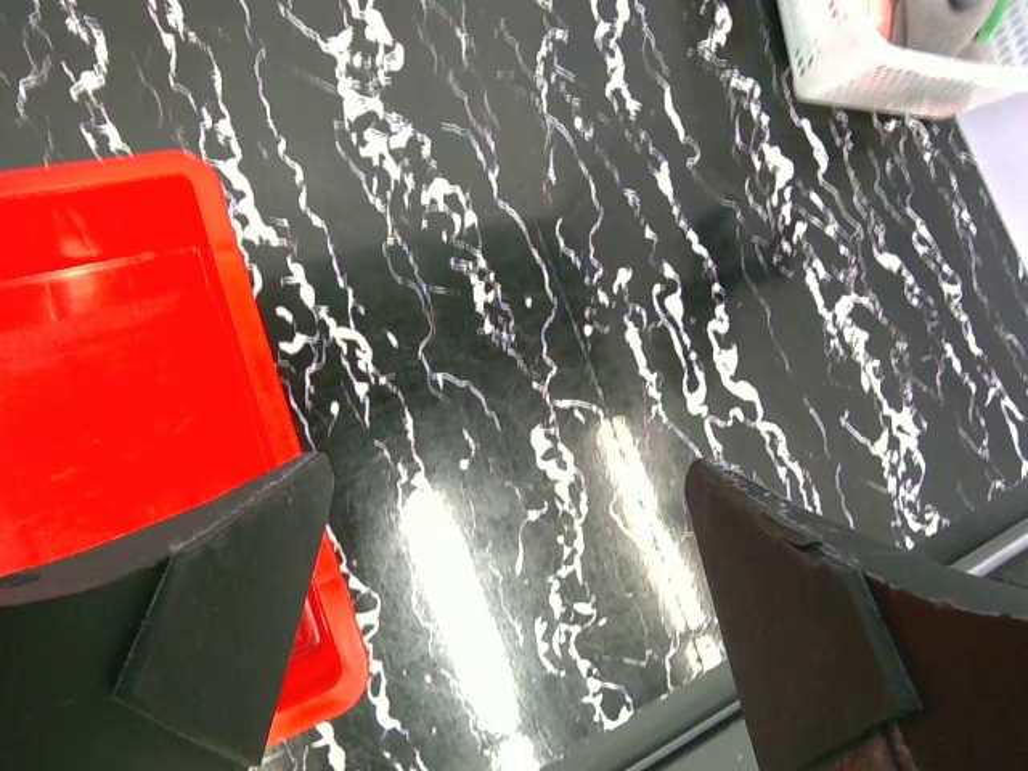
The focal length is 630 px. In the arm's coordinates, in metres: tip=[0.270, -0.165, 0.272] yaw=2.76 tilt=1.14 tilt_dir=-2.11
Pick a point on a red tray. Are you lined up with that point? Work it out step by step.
Red tray: at (145, 408)
Spot straight below the gripper: (379, 518)
Offset right in the image: about -0.137 m
Offset up in the image: about 0.057 m
Image right, in the arm's axes = (cos(yaw), sin(yaw)) = (cos(2.76), sin(2.76)) = (-0.928, 0.372)
Image up, in the arm's axes = (-sin(yaw), cos(yaw)) = (-0.372, -0.928)
Move = offset right * image right + offset up * image up = -0.137 * (-0.928, 0.372) + 0.057 * (-0.372, -0.928) = (0.106, -0.104) m
Goal = tip + move = (0.270, -0.165) + (0.106, -0.104) = (0.376, -0.269) m
Distance to move = sqrt(0.106^2 + (-0.104)^2) = 0.148 m
Lined up (within 0.02 m)? 0.148 >= 0.02, so no
